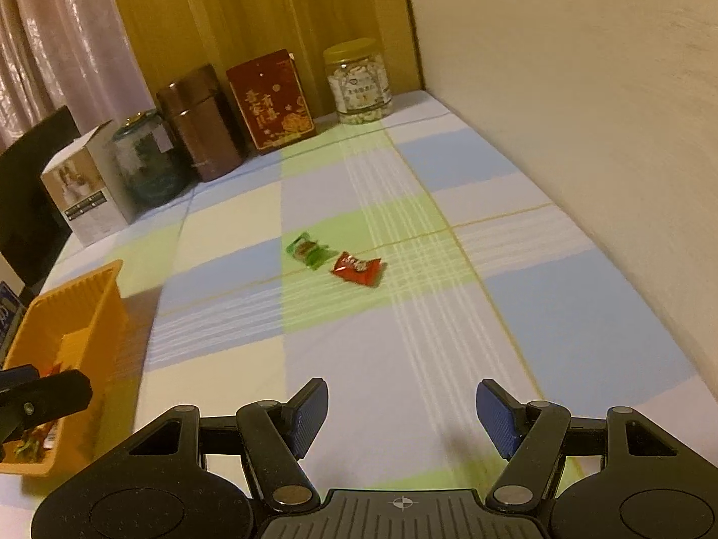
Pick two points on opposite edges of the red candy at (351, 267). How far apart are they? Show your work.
Actual size ≈ 4.1 cm
Endpoints: (335, 264), (379, 273)
Apparent size = √((379 - 335)² + (273 - 264)²) = 45 px
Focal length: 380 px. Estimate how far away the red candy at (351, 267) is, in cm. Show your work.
Distance from the camera = focal length · actual size / apparent size = 380 · 4.1 / 45 = 34.6 cm
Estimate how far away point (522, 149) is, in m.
0.407
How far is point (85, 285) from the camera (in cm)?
35.0
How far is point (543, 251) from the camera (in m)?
0.326
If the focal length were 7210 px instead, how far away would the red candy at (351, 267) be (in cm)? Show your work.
Distance from the camera = focal length · actual size / apparent size = 7210 · 4.1 / 45 = 656.9 cm
